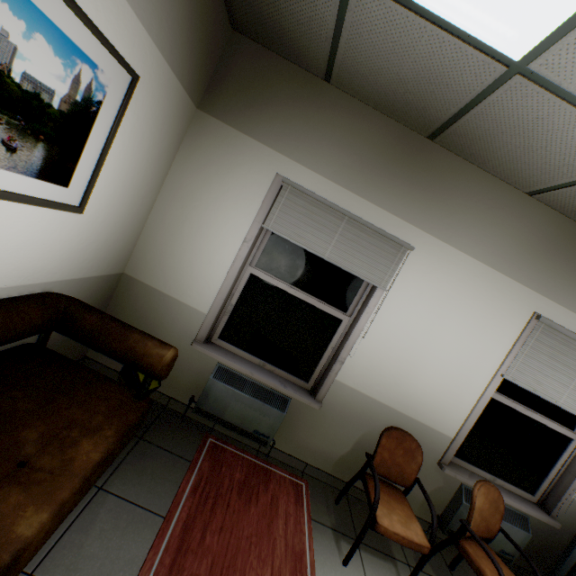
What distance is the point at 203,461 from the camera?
174cm

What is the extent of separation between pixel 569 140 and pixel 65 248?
128 inches

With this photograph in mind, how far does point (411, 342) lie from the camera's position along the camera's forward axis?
2.73 m

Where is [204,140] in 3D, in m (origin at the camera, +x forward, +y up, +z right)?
(2.53, 1.29, -0.73)

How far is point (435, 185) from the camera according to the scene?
8.39 ft

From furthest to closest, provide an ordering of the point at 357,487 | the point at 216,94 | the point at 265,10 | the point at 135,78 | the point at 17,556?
the point at 357,487 → the point at 216,94 → the point at 265,10 → the point at 135,78 → the point at 17,556

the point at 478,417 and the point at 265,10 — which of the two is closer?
the point at 265,10

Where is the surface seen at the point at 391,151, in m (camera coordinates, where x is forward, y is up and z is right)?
(2.53, 1.20, 0.91)

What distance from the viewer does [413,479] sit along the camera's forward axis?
2557 mm

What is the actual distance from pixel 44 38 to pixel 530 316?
381 cm

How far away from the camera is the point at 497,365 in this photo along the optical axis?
276 cm

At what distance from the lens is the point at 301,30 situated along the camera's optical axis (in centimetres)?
202

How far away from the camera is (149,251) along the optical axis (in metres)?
2.65

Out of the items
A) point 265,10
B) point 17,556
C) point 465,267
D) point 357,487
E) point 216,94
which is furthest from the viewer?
point 357,487

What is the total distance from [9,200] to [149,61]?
115 cm

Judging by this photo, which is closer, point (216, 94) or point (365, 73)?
point (365, 73)

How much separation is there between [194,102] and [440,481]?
4243 millimetres

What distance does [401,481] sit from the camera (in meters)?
2.57

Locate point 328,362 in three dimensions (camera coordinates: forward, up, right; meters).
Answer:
(2.86, -0.74, 0.41)

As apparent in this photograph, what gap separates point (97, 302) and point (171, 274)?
0.65 meters

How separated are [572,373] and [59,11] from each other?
438 centimetres

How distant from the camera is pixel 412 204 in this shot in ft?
8.46

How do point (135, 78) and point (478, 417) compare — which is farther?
point (478, 417)
